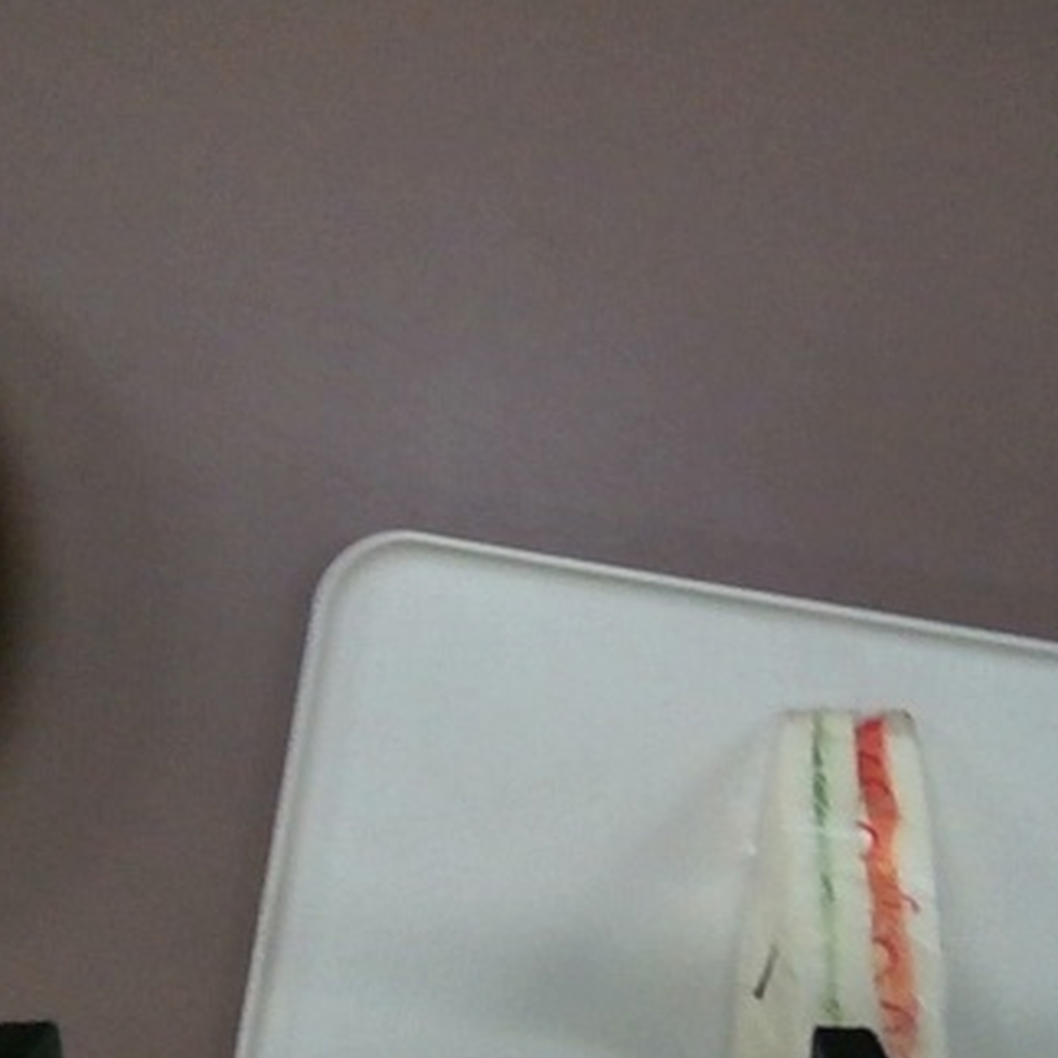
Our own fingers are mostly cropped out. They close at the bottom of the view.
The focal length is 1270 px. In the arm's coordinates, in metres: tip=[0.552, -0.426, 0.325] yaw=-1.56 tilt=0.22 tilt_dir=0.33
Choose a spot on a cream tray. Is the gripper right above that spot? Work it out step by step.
Cream tray: at (504, 915)
Going straight down, the gripper lands at: (565, 811)
Offset right in the picture ~ -0.023 m
Offset up in the picture ~ -0.039 m
Picture right, in the arm's axes = (cos(yaw), sin(yaw)) = (cos(-1.56), sin(-1.56)) = (0.011, -1.000)
Picture up, in the arm's axes = (-sin(yaw), cos(yaw)) = (1.000, 0.011)
Move = offset right * picture right + offset up * picture up = -0.023 * (0.011, -1.000) + (-0.039) * (1.000, 0.011) = (-0.039, 0.023) m
Goal = tip + move = (0.552, -0.426) + (-0.039, 0.023) = (0.513, -0.403) m
Length of the move = sqrt((-0.039)**2 + 0.023**2) = 0.045 m
Lined up (within 0.02 m)? 0.045 >= 0.02, so no
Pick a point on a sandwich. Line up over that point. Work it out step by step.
Sandwich: at (840, 902)
Going straight down, the gripper lands at: (565, 811)
Offset right in the picture ~ 0.099 m
Offset up in the picture ~ -0.031 m
Picture right, in the arm's axes = (cos(yaw), sin(yaw)) = (cos(-1.56), sin(-1.56)) = (0.011, -1.000)
Picture up, in the arm's axes = (-sin(yaw), cos(yaw)) = (1.000, 0.011)
Move = offset right * picture right + offset up * picture up = 0.099 * (0.011, -1.000) + (-0.031) * (1.000, 0.011) = (-0.030, -0.099) m
Goal = tip + move = (0.552, -0.426) + (-0.030, -0.099) = (0.522, -0.525) m
Length of the move = sqrt((-0.030)**2 + (-0.099)**2) = 0.103 m
Lined up before moving (within 0.02 m)? 0.103 >= 0.02, so no
